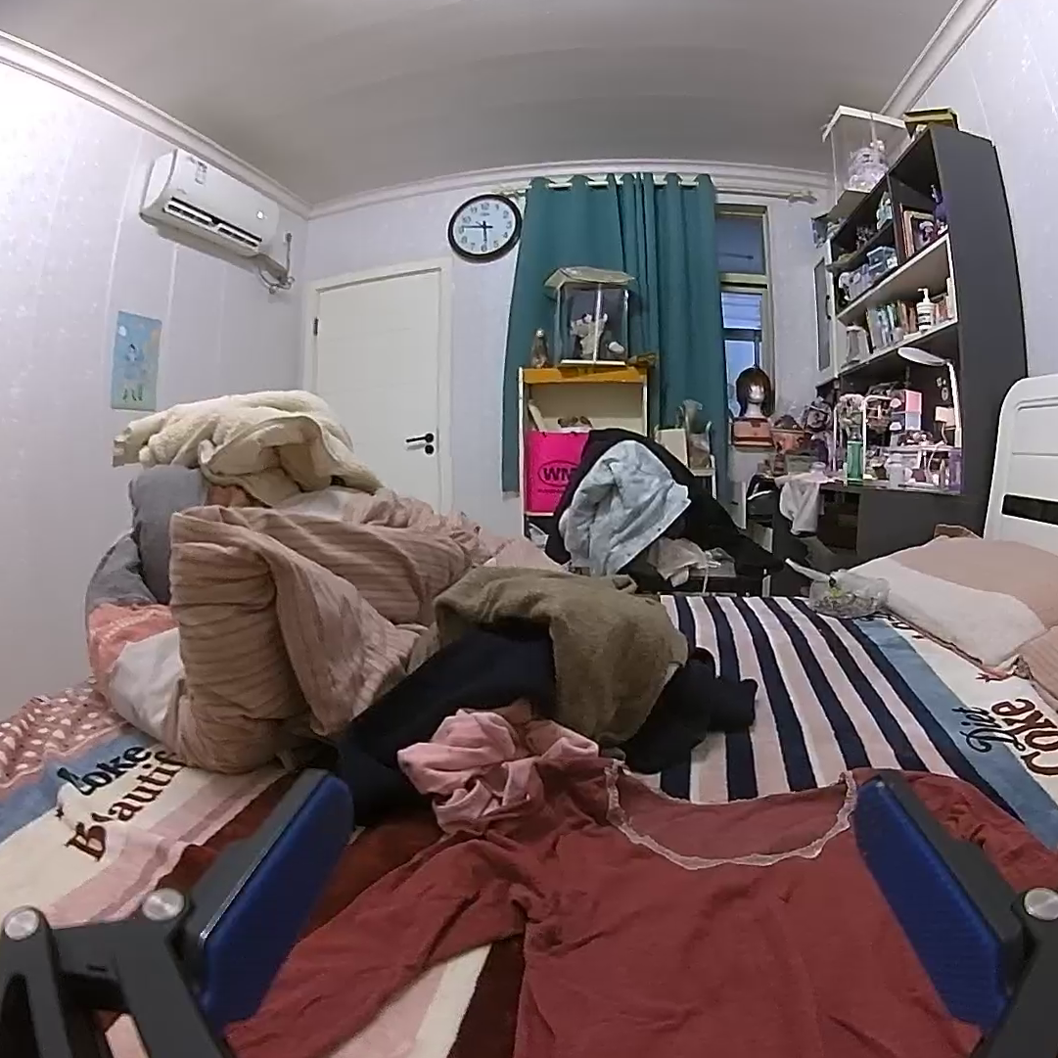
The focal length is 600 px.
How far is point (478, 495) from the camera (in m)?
3.21
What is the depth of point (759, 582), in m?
2.03
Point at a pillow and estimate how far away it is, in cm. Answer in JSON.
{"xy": [984, 596], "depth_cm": 100.3}
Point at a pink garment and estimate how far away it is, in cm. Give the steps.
Location: (483, 759)
Edge pixels: (471, 710), (525, 801)
Span in pixels = sqrt((525 - 471)^2 + (801 - 710)^2) = 106 px
True span: about 9.5 cm
Distance from the camera = focal length * true span / span in pixels = 600 * 9.5 / 106 = 53.8 cm
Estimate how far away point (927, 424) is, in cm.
205.1
